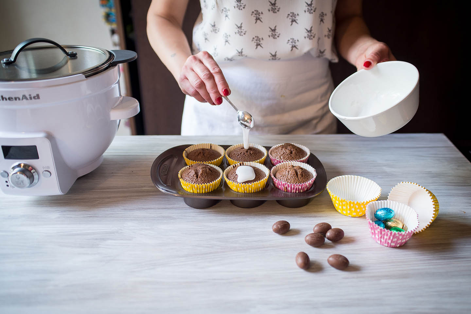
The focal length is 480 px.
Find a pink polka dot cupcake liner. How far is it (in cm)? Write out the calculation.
Pixel: (399, 215)
Endpoints: (366, 217), (416, 228)
Span in pixels = sqrt((416 - 366)^2 + (228 - 217)^2) = 51 px
True span: about 6.9 cm
Depth = focal length * true span / span in pixels = 480 * 6.9 / 51 = 64.9 cm
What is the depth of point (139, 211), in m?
0.70
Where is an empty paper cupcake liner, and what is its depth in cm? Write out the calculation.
Pixel: (352, 194)
Endpoints: (328, 193), (380, 194)
Span in pixels = sqrt((380 - 328)^2 + (194 - 193)^2) = 52 px
True span: about 7.9 cm
Depth = focal length * true span / span in pixels = 480 * 7.9 / 52 = 72.9 cm
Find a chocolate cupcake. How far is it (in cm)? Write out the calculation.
Pixel: (248, 183)
Endpoints: (224, 179), (268, 177)
Span in pixels = sqrt((268 - 224)^2 + (179 - 177)^2) = 44 px
True span: about 6.6 cm
Depth = focal length * true span / span in pixels = 480 * 6.6 / 44 = 72.0 cm
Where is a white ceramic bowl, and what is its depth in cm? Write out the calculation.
Pixel: (377, 99)
Endpoints: (335, 116), (418, 81)
Span in pixels = sqrt((418 - 335)^2 + (116 - 81)^2) = 90 px
True span: about 13.9 cm
Depth = focal length * true span / span in pixels = 480 * 13.9 / 90 = 74.1 cm
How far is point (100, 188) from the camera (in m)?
0.76
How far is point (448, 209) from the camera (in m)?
0.70
